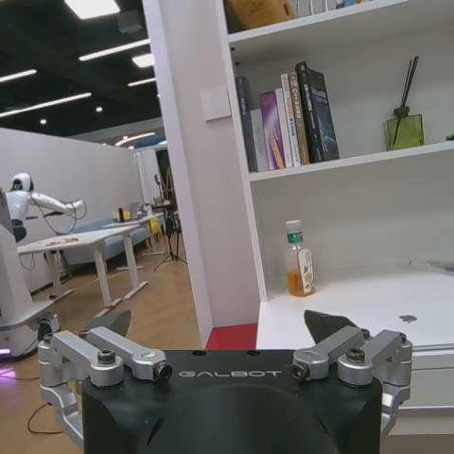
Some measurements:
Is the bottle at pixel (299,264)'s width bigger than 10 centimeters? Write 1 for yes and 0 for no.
0

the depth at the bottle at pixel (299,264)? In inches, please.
about 38.7 inches

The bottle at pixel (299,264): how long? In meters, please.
about 0.206 meters

